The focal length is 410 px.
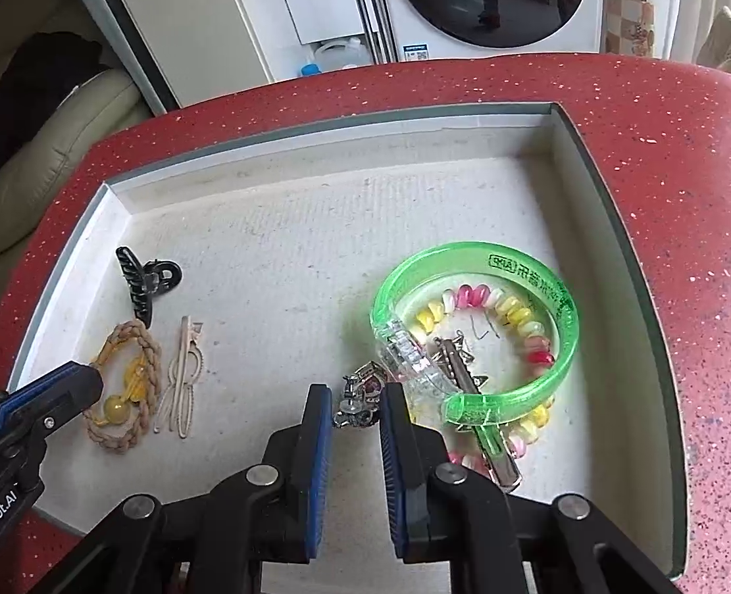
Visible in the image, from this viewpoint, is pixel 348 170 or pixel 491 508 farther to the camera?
pixel 348 170

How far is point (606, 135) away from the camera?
0.681 ft

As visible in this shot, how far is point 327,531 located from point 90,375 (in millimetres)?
126

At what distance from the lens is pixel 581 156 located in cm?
15.8

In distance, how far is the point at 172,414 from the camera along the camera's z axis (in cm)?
16.1

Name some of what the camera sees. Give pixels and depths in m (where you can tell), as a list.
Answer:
- bead bracelet [522,318]
- yellow hair tie [117,406]
- green bangle [495,281]
- beige hair pin [183,373]: 0.170 m
- grey tray [587,220]: 0.159 m
- small silver charm [360,396]: 0.141 m

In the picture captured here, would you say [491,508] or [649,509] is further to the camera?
[649,509]

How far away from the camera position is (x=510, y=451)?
0.398ft

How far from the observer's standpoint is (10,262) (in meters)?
0.787

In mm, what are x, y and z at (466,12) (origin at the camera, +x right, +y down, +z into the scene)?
(273, -745, 850)

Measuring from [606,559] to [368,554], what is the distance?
8.9 centimetres

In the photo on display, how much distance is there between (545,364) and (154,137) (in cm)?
37.9

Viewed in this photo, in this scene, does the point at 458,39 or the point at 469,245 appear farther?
the point at 458,39

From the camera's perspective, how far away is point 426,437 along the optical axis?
0.097 meters

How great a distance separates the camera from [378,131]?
0.203 metres

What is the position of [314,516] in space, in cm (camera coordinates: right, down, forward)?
(-1.0, 4.4, 7.2)

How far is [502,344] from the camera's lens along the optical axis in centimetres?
14.8

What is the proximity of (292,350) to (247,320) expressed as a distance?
0.099ft
